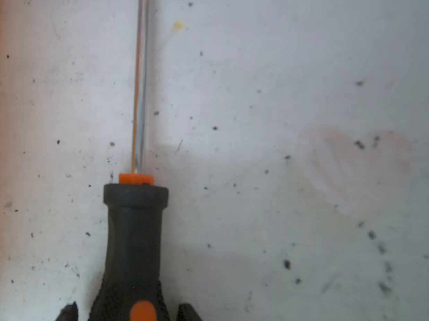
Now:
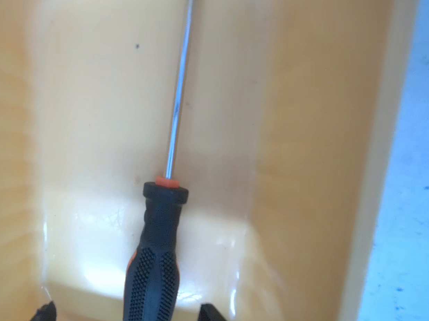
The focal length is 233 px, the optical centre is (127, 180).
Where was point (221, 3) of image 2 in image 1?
out of view
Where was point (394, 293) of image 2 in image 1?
hidden
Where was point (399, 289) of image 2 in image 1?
hidden
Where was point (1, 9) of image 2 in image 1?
out of view
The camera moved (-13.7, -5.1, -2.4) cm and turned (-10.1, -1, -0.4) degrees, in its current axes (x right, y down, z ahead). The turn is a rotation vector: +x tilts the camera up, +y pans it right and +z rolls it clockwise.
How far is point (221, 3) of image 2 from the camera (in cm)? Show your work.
In image 1: out of view, so can't triangulate
Depth ≈ 12.3 cm
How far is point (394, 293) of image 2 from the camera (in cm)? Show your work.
In image 1: hidden, so can't triangulate
Depth ≈ 12.7 cm
